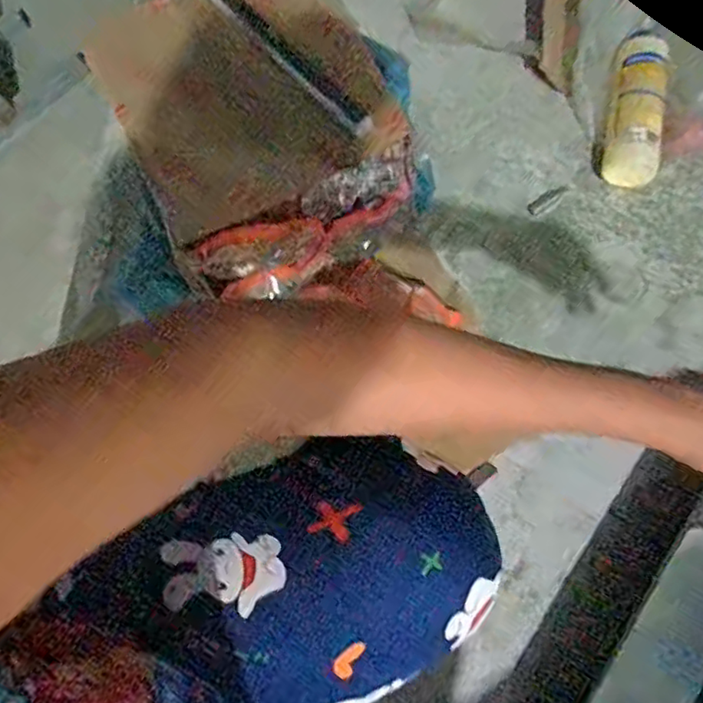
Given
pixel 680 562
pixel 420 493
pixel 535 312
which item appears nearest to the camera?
pixel 420 493

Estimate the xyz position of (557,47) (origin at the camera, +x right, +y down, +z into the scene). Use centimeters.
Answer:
(25.9, -38.2, 75.3)

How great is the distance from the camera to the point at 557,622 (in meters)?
0.587

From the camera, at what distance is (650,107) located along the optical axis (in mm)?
692

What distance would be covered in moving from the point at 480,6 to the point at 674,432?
26.96 inches

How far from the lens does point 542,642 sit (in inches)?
23.03

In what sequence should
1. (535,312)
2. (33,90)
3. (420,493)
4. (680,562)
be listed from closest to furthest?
(420,493) → (680,562) → (535,312) → (33,90)

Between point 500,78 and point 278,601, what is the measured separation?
713 millimetres

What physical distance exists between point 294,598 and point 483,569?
0.325ft

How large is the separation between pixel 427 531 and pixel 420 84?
2.106 ft

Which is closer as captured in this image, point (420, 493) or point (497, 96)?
point (420, 493)

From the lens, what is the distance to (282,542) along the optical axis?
0.303m

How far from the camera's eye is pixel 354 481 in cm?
31.4

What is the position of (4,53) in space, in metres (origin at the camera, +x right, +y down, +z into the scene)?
(-0.593, -0.510, 1.027)

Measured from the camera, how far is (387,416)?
31.4 centimetres

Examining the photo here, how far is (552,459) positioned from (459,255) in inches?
10.20

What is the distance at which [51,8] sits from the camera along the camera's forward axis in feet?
3.556

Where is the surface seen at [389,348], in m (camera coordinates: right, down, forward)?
(0.020, -0.002, 0.314)

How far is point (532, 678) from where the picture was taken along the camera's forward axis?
1.881 ft

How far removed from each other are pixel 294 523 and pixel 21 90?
1.032m

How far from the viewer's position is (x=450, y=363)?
1.048 feet

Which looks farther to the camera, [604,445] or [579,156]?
[579,156]
